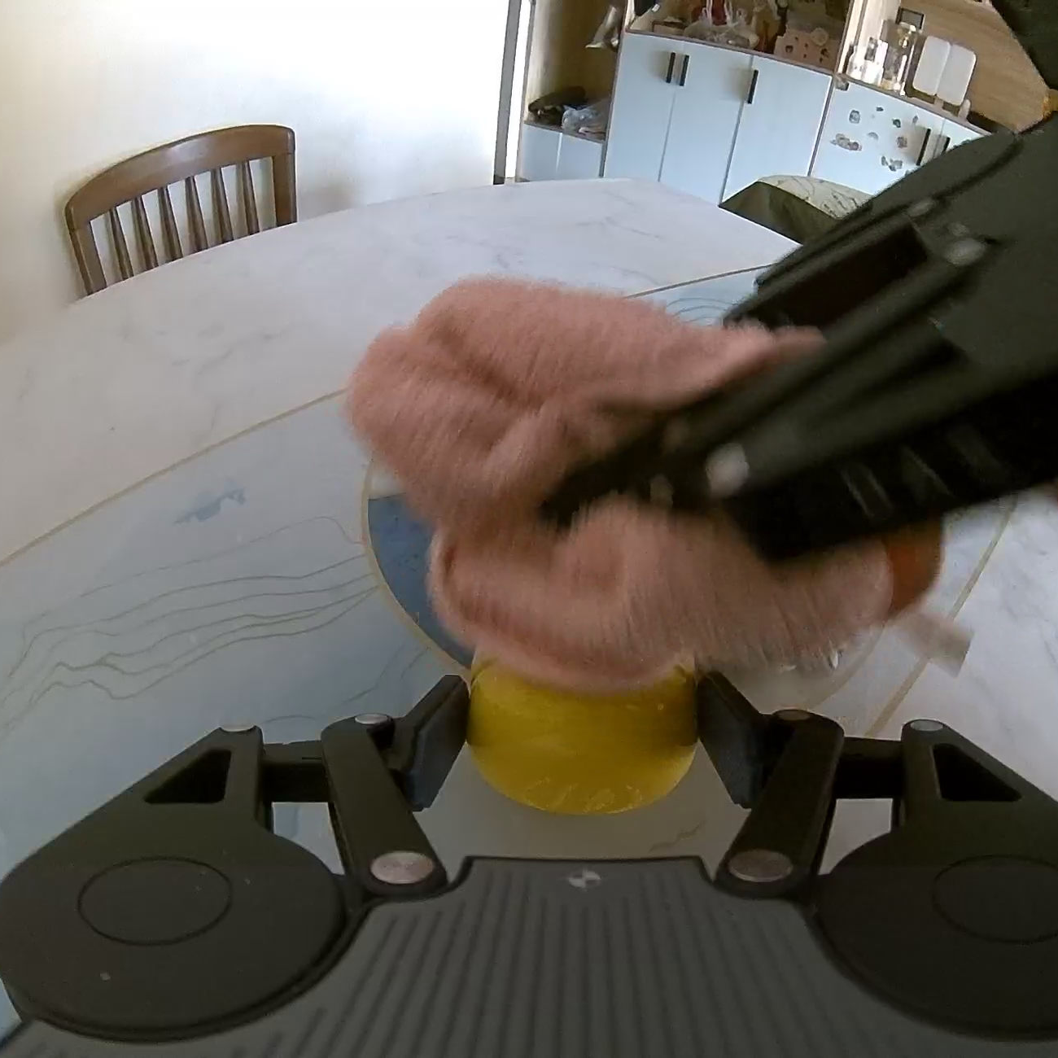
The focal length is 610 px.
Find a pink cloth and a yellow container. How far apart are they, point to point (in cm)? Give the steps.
Pink cloth: pixel (509, 383), depth ≈ 12.5 cm
Yellow container: pixel (558, 751), depth ≈ 12.4 cm
Offset across the image ≈ 7.8 cm
Depth offset = 12.5 - 12.4 = 0.1 cm
Straight-line distance = √(offset across the image² + depth offset²) = √(7.8² + 0.1²) = 7.8 cm
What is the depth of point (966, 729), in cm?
21.0
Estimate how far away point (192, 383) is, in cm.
30.1
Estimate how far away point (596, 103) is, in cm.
224.3
